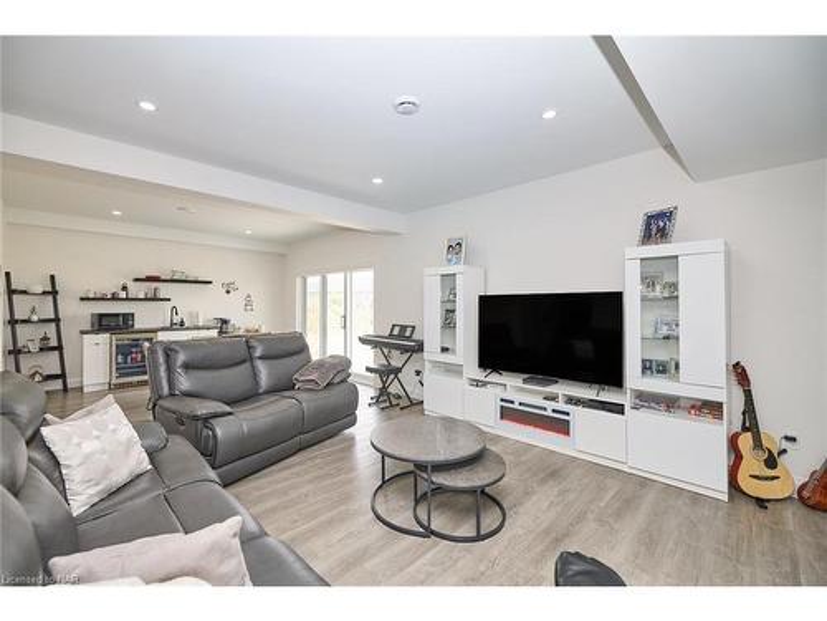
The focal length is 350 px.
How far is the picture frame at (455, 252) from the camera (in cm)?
413.7
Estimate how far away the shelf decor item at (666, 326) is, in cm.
264.1
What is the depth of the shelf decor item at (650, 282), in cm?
268.0
